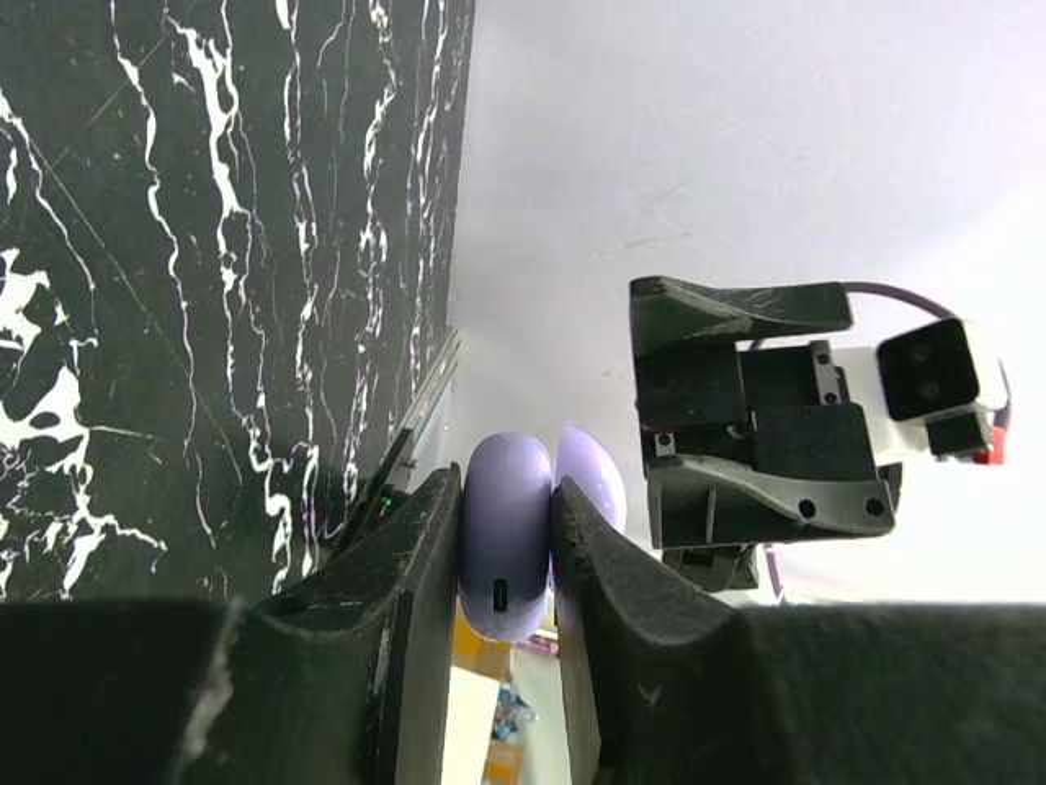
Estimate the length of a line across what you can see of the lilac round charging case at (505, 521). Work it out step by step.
Physical size ≈ 4.5 cm
Endpoints: (502, 640), (508, 434)
Apparent size = sqrt((508 - 502)^2 + (640 - 434)^2) = 206 px
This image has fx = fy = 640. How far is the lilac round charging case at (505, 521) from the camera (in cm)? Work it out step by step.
Distance = focal length * physical size / apparent size = 640 * 4.5 / 206 = 14.0 cm
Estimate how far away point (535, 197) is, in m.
0.647
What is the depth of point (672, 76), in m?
0.571
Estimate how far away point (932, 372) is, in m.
0.287
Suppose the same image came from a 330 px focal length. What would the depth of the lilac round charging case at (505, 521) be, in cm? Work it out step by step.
Distance = focal length * physical size / apparent size = 330 * 4.5 / 206 = 7.2 cm
